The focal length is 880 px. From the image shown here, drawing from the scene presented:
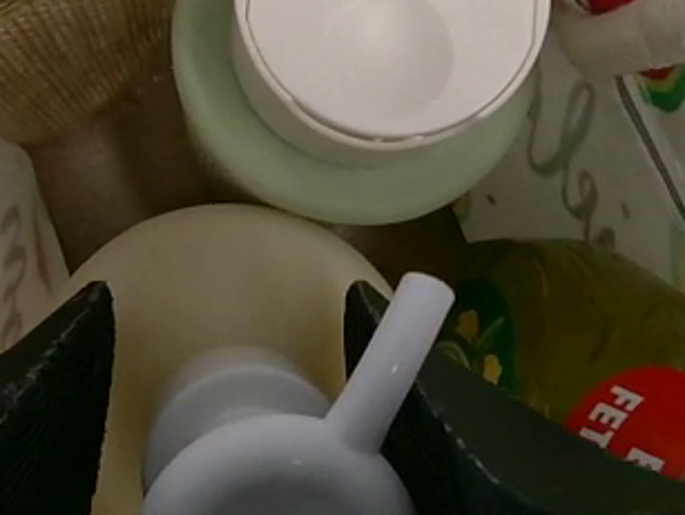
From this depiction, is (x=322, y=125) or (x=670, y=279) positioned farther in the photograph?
(x=670, y=279)

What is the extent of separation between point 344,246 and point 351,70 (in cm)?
4.7

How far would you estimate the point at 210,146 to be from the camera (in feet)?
0.513

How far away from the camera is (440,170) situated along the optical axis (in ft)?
0.517

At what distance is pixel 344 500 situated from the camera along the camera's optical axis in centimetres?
8.9

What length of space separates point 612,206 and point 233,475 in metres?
0.123

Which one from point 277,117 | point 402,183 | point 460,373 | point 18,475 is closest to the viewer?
point 18,475

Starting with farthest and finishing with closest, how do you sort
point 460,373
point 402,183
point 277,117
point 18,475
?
1. point 402,183
2. point 277,117
3. point 460,373
4. point 18,475

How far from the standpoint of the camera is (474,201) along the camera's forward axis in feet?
0.843

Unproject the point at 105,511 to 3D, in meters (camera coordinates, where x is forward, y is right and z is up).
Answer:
(0.149, -0.040, -0.043)

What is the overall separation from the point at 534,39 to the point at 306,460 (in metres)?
0.074

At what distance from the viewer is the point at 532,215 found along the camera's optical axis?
226 millimetres

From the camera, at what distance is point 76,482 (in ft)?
0.371

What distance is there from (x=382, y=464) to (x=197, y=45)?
3.39 inches

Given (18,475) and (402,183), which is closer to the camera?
(18,475)

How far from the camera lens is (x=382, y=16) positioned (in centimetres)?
12.6

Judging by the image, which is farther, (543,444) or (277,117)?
(277,117)

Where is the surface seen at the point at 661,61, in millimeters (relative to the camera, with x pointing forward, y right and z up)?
(135, 48, 30)

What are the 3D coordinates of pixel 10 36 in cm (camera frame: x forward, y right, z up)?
(15.0, -6.0, 4.0)

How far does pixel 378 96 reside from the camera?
0.127m

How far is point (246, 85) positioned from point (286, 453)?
7.0 cm

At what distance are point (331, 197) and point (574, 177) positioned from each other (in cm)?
6.7

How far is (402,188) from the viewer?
0.517 feet
